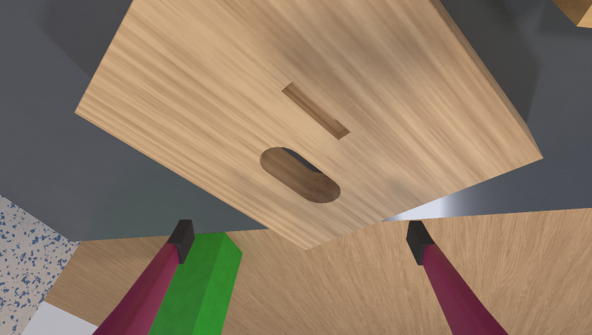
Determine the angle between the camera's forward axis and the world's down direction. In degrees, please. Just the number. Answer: 48
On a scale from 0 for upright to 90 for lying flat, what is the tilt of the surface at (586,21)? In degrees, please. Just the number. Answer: 90
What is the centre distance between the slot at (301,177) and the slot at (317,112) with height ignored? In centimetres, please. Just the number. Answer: 6.1
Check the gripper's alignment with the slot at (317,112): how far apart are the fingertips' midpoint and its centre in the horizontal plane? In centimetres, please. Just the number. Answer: 1.3
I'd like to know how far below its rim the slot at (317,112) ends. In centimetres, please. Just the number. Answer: 0.7
